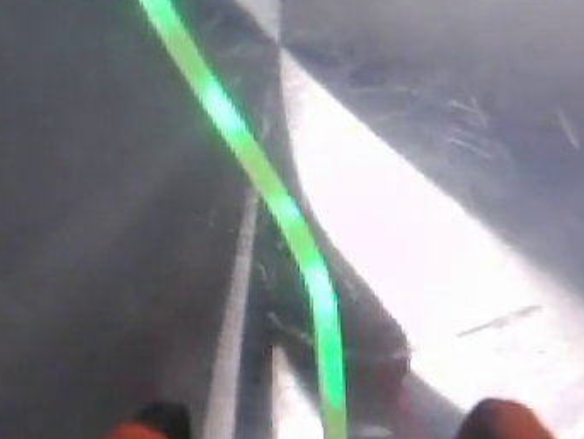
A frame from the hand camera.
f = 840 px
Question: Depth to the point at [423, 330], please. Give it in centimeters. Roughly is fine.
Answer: 17 centimeters.

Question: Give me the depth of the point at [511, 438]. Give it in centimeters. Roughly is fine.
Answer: 10 centimeters.

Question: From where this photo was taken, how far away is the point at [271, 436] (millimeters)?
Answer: 172 millimeters.

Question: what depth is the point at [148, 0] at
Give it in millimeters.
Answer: 168 millimeters.

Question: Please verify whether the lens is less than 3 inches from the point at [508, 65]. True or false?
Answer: False.

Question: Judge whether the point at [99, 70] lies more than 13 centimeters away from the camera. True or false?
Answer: True.

